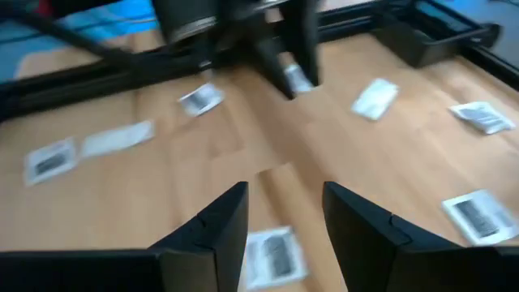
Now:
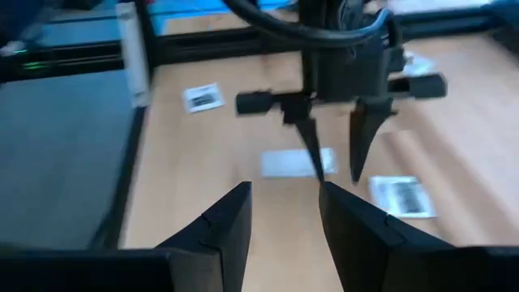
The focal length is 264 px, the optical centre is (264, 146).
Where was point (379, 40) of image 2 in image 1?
moved
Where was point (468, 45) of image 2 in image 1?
[356, 48]
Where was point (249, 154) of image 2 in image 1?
[99, 231]
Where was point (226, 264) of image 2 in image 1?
on the gripper
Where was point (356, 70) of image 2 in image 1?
moved
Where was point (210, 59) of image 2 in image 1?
[69, 105]
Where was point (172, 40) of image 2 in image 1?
[18, 88]
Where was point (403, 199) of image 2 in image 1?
[273, 260]
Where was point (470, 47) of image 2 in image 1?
[358, 49]
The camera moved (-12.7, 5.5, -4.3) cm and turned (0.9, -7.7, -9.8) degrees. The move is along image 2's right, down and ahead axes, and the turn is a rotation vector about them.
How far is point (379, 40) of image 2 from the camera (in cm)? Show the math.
Same point in image 1: it moved, so can't triangulate
Depth by eye ≈ 17.7 cm
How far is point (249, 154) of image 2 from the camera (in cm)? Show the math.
Same point in image 1: (99, 231)
Lens distortion: small
With the camera's turn undone = (99, 231) rotated by (-0.9, 7.7, 9.8) degrees = (133, 205)
Shift in x = 133 - 249 = -116 px
Pixels from centre = 133 - 264 = -131 px
Depth = (focal length * move right - pixels from centre * move ahead) / shift = (264 * (-12.7) - (-131) * (-4.3)) / (-116) = (-3352.8 - 563.3) / (-116) = -3916.1 / (-116) = 33.8 cm
